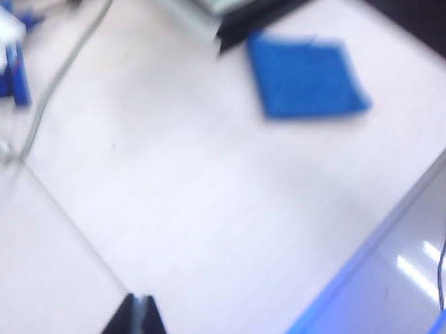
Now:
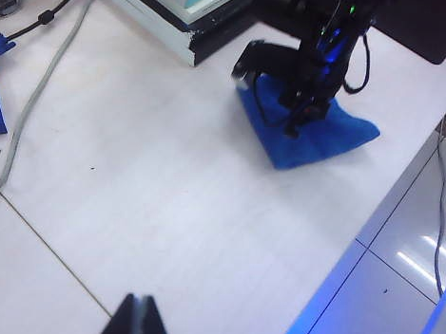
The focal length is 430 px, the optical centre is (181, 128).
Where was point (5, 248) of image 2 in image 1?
[24, 216]
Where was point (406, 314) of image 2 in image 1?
[403, 320]
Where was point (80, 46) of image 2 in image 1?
[107, 26]
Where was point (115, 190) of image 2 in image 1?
[134, 170]
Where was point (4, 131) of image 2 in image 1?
[29, 101]
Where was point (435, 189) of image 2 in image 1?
[443, 199]
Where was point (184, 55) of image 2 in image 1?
[209, 45]
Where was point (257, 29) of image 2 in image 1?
[284, 23]
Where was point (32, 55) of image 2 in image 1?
[60, 32]
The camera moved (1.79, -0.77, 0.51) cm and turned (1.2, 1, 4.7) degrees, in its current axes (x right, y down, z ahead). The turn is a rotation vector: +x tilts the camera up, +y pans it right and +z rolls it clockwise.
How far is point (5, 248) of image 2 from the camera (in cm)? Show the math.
In image 1: (24, 216)
Lens distortion: small
Corrected for the turn = (24, 216) rotated by (-1.2, -1, -4.7) degrees = (23, 239)
Shift in x = 23 - 5 = 18 px
Pixels from centre = 23 - 181 = -158 px
Depth = (focal length × move right - pixels from centre × move ahead) / shift = (430 × 1.79 - (-158) × 0.51) / 18 = (769.7 - (-80.58)) / 18 = 850.28 / 18 = 47.2 cm
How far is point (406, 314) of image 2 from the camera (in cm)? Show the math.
In image 1: (403, 320)
Lens distortion: small
Corrected for the turn = (403, 320) rotated by (-1.2, -1, -4.7) degrees = (411, 310)
Shift in x = 411 - 406 = 5 px, too small to triangulate
Depth by eye ≈ 128.8 cm
